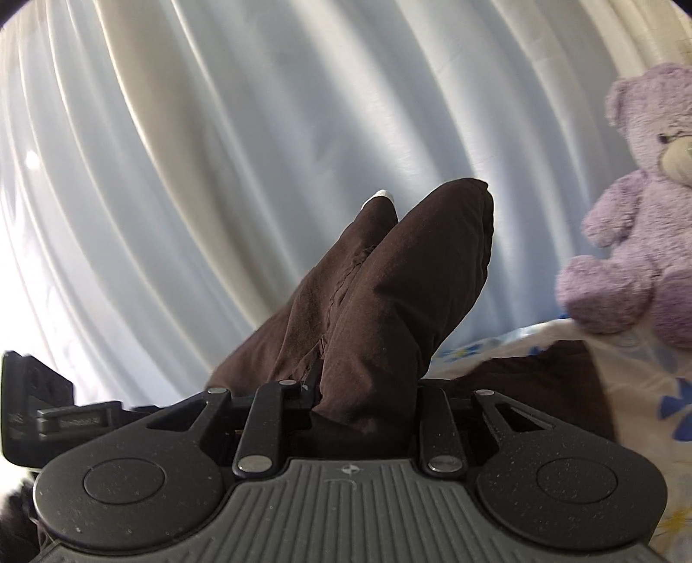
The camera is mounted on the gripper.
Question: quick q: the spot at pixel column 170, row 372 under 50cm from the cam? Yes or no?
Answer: no

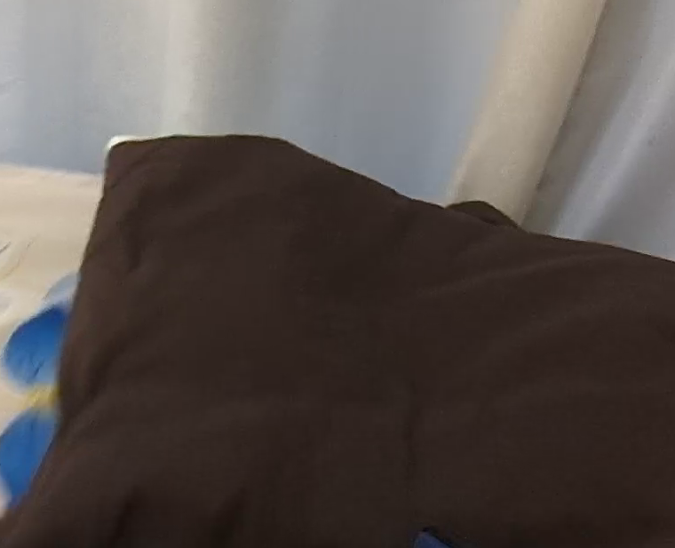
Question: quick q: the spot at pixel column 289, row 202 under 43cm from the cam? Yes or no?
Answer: yes

